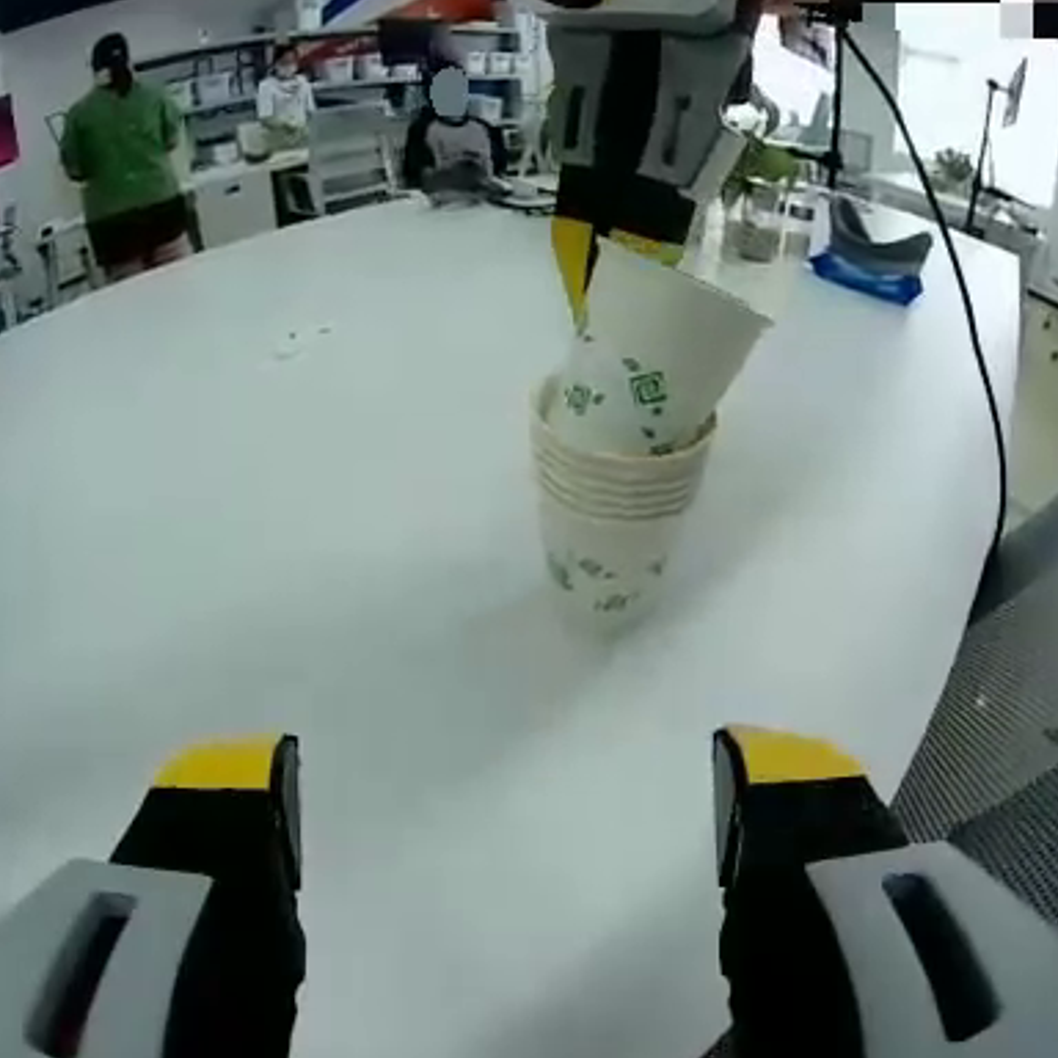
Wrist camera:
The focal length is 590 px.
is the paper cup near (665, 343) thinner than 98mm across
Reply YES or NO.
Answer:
YES
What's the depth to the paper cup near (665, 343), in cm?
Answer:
18.8cm
